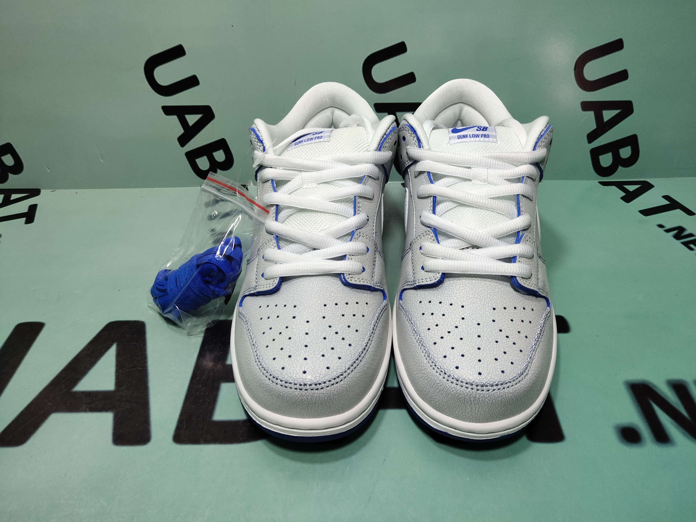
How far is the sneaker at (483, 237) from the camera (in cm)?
42.2
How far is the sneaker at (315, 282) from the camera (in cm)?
42.4
